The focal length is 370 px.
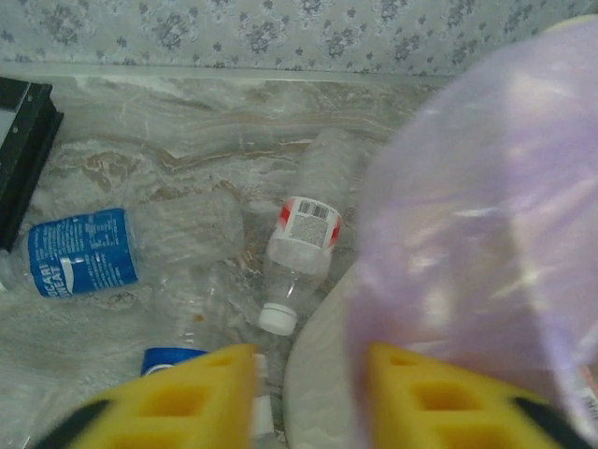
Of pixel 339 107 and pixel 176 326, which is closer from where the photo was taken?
pixel 176 326

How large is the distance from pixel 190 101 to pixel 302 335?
30.9 cm

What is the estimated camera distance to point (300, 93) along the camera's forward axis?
508 mm

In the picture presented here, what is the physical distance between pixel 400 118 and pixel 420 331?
500 mm

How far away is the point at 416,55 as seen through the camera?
23.17 inches

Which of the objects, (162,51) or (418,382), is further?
(162,51)

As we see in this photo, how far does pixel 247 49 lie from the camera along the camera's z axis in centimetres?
49.9

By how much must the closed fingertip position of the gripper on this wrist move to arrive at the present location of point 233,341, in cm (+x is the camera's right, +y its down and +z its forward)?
(-6.6, 7.2, 24.3)

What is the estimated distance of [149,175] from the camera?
15.34 inches

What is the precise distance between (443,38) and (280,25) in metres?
0.267

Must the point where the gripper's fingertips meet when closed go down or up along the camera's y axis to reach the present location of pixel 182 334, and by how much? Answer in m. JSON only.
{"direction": "down", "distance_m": 0.063}

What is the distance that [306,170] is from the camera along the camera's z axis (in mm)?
446

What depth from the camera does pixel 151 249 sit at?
354 millimetres

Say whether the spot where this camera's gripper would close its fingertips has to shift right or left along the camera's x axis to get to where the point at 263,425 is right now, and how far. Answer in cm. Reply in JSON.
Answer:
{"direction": "left", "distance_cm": 3.5}

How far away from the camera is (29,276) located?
10.86 inches

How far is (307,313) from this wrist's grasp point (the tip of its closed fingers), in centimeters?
27.9

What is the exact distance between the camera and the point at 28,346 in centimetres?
29.2

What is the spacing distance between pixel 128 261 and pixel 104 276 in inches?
0.84

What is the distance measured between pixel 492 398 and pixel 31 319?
13.99 inches

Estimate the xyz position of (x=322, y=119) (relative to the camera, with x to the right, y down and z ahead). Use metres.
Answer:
(0.026, -0.143, 0.495)

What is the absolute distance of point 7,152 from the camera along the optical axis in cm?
31.8

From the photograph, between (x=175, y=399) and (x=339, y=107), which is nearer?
(x=175, y=399)

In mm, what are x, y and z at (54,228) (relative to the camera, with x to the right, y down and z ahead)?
(-192, 3, 280)

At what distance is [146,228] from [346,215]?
8.59 inches

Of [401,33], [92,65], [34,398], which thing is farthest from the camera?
[401,33]

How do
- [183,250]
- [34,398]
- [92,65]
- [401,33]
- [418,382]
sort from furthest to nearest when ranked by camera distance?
[401,33], [92,65], [183,250], [34,398], [418,382]

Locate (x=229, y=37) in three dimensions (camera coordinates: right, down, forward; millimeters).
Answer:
(-97, -245, 477)
